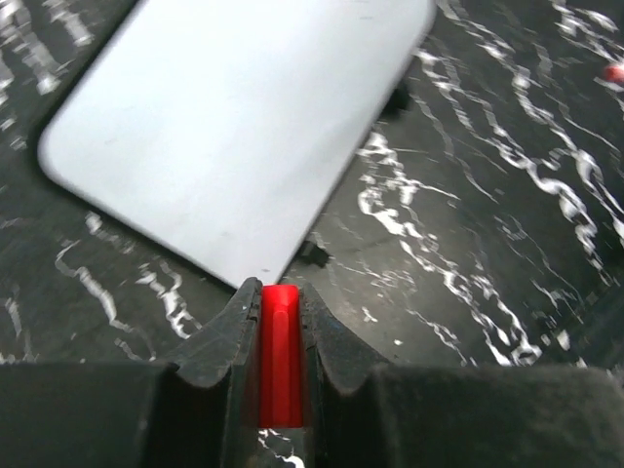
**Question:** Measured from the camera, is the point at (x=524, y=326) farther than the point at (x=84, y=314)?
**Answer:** yes

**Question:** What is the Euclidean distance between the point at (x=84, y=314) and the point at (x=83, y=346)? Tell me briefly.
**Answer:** About 2.5 cm.

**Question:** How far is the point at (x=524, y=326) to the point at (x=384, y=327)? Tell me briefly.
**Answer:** 13.3 cm or so.

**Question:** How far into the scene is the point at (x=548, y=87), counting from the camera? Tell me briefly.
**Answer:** Around 42.2 cm.

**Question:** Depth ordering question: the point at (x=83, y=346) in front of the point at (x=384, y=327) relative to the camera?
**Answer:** yes

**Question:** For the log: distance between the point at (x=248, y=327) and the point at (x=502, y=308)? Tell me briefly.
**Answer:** Looks like 35.1 cm.

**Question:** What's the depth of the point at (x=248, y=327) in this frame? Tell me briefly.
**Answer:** Its depth is about 9.5 cm.

